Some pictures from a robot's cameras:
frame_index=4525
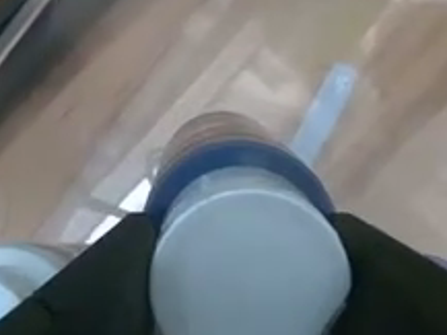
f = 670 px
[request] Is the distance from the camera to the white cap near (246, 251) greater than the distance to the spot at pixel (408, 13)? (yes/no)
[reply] No
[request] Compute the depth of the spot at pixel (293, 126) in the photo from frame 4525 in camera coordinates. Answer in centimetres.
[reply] 21.2
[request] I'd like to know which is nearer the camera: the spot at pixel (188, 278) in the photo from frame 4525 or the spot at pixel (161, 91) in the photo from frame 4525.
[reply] spot at pixel (188, 278) in the photo from frame 4525
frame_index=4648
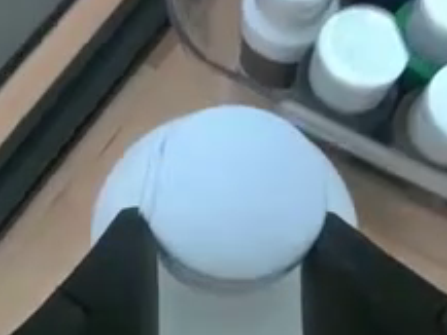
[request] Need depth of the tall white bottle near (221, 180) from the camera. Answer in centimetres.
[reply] 9.9
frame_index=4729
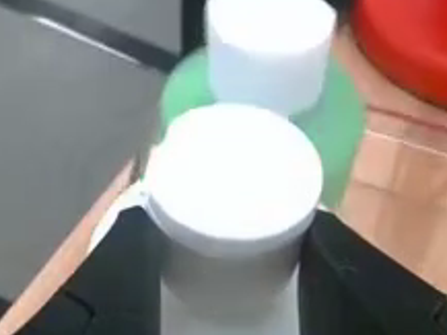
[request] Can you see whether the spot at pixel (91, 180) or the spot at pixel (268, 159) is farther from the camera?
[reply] spot at pixel (91, 180)
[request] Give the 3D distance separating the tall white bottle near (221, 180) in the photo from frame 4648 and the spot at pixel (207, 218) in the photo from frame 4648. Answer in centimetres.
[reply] 0.7
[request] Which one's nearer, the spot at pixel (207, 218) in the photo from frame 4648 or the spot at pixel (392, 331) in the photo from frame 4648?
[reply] spot at pixel (392, 331) in the photo from frame 4648
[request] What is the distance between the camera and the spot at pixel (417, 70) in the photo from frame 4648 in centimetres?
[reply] 20.6
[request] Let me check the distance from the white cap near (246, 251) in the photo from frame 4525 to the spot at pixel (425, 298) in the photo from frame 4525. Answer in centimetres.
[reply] 2.5
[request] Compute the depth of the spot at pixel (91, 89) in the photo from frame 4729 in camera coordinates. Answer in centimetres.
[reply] 149.5
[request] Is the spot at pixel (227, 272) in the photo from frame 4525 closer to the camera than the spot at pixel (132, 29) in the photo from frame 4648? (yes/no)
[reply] Yes
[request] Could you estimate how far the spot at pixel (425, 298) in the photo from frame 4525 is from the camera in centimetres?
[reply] 7.7
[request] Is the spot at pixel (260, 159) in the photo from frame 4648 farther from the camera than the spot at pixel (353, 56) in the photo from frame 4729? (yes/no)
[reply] No
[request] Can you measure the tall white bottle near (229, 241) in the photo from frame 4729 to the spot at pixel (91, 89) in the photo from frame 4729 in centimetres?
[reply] 144.8
